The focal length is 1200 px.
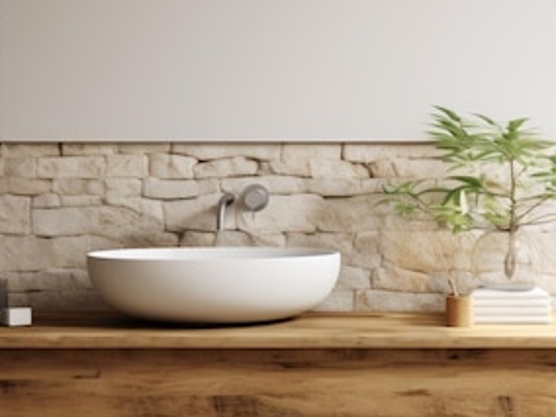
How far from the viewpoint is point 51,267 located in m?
3.97

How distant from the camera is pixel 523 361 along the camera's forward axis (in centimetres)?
329

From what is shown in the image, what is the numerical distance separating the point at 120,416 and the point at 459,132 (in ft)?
4.47

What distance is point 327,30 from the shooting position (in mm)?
3895

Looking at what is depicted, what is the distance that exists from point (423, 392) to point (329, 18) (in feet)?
4.25

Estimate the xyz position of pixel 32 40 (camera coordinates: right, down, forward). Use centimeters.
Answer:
(-80, -55, 393)

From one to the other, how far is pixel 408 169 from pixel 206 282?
0.94 meters

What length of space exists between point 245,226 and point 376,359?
0.83 meters

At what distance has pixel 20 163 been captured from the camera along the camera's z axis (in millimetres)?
3968

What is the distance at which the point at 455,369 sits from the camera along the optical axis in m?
3.29

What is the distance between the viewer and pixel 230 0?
3.90m

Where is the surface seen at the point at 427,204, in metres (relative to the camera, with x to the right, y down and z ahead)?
(0.49, -0.01, 3.91)

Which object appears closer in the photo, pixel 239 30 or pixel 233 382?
pixel 233 382

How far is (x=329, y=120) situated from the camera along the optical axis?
3.91 metres

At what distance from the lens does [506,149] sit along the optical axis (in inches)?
144

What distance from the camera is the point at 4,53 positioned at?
3931 millimetres

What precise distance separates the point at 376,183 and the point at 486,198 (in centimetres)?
36

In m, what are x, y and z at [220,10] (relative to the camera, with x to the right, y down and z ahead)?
(-0.19, -0.64, 3.90)

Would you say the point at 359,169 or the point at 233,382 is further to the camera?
the point at 359,169

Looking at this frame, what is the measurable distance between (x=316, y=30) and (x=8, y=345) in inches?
55.7
